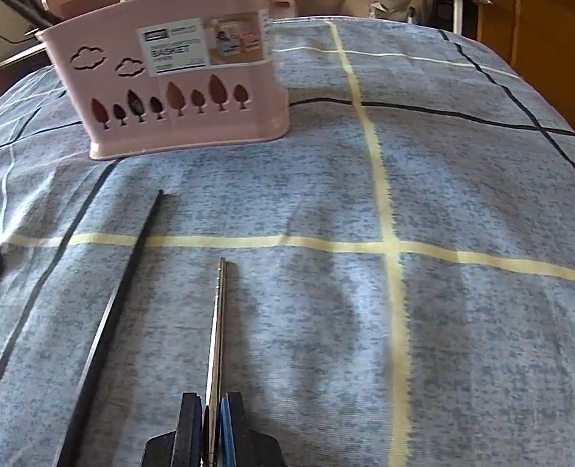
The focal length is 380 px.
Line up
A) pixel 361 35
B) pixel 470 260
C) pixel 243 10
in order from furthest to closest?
pixel 361 35 → pixel 243 10 → pixel 470 260

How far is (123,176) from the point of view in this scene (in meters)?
0.221

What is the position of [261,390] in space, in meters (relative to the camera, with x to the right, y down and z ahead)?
(-0.008, 0.054, 0.122)

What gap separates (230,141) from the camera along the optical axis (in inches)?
9.62

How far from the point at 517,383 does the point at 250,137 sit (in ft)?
0.673

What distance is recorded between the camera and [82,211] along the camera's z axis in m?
0.204

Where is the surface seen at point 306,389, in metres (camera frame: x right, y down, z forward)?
(0.008, 0.053, 0.121)

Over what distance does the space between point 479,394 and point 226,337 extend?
0.100 m

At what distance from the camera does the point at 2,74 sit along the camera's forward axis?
1172mm

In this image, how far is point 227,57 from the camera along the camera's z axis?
210 mm

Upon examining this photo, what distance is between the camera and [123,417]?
0.376ft

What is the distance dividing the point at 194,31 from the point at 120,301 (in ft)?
0.523

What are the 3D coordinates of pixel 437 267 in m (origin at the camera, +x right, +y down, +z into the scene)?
(0.067, 0.012, 0.158)

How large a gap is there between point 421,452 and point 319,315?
0.064 metres

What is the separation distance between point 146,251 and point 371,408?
0.413 feet

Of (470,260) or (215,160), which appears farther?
(215,160)

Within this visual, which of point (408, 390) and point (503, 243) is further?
point (503, 243)

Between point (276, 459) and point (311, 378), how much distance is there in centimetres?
4.4

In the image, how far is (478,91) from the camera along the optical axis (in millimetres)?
312

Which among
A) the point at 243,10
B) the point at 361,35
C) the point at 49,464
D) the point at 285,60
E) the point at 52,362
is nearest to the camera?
the point at 49,464

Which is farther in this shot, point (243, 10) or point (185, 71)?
point (185, 71)

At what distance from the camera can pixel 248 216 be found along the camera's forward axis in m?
0.188

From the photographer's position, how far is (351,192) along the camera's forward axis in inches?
7.72
